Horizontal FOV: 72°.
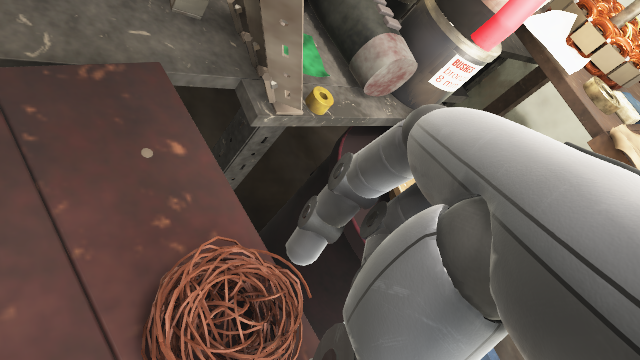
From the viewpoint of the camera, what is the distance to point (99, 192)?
9.84 inches

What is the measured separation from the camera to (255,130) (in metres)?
0.532

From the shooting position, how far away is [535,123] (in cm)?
119.5

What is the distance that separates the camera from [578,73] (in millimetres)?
539

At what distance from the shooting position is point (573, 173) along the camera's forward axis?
0.244 feet

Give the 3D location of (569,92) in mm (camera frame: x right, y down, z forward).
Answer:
(276, -97, 487)

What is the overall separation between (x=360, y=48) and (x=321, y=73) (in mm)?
50

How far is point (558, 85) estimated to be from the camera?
0.495 meters

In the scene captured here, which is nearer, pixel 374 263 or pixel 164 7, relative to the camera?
pixel 374 263

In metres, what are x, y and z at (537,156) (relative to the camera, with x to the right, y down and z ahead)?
(0.041, -0.004, 0.083)

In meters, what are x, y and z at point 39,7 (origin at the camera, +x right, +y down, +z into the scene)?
(-0.203, -0.125, 0.319)

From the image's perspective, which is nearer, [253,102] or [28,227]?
[28,227]

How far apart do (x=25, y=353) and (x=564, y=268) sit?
0.219m

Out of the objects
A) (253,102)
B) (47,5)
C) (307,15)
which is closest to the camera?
(47,5)

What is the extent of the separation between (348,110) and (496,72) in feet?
3.117

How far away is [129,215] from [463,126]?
207mm

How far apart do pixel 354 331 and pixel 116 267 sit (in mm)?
180

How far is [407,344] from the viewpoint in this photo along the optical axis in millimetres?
88

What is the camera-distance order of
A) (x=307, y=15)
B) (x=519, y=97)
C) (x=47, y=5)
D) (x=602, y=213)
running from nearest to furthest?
(x=602, y=213) → (x=47, y=5) → (x=307, y=15) → (x=519, y=97)

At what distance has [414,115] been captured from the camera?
0.451ft

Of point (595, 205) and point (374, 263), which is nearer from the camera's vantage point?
point (595, 205)

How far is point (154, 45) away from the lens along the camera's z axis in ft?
1.191

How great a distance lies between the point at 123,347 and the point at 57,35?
0.752 ft
